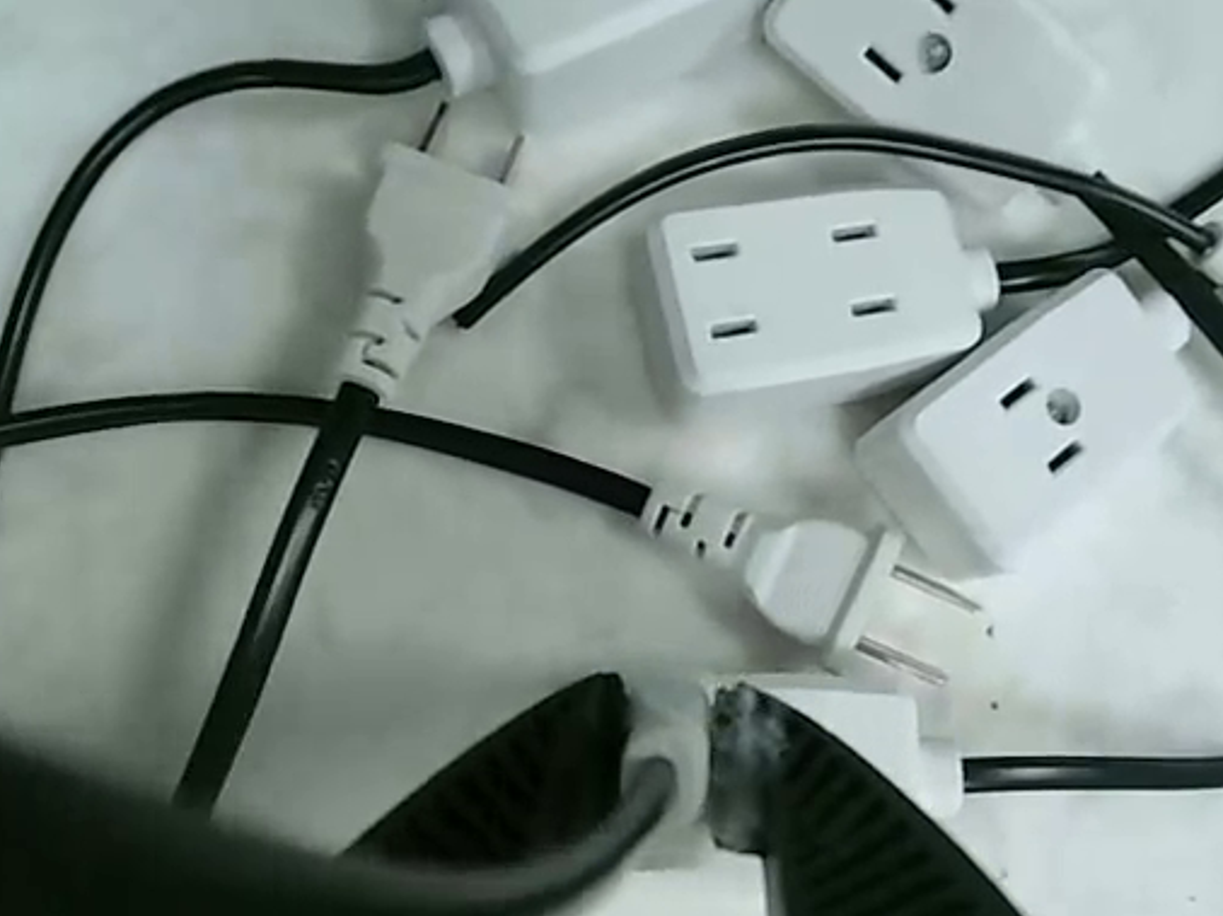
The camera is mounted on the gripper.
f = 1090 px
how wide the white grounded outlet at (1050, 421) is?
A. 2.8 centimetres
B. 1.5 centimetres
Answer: A.
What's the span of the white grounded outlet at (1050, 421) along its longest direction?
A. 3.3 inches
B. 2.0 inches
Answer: B.
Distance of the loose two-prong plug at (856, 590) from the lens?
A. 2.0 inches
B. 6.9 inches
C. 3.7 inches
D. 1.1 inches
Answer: B.
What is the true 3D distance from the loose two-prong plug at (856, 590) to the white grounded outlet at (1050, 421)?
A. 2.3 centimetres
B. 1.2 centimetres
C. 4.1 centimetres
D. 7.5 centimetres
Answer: C.
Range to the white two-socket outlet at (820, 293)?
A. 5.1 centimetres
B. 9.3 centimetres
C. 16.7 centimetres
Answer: C.
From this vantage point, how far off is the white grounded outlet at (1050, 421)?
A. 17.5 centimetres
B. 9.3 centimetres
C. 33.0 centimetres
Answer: A.
